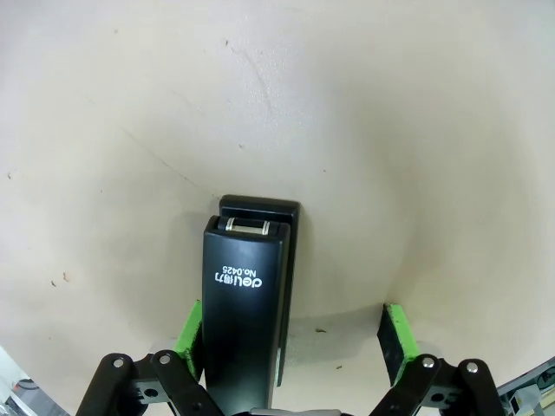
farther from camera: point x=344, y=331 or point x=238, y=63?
Point x=344, y=331.
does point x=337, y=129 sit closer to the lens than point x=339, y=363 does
Yes.
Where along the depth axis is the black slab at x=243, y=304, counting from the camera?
10.5 cm.
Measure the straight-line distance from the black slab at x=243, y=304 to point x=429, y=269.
8.8 cm.
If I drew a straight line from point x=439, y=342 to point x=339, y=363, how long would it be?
6.0 cm.
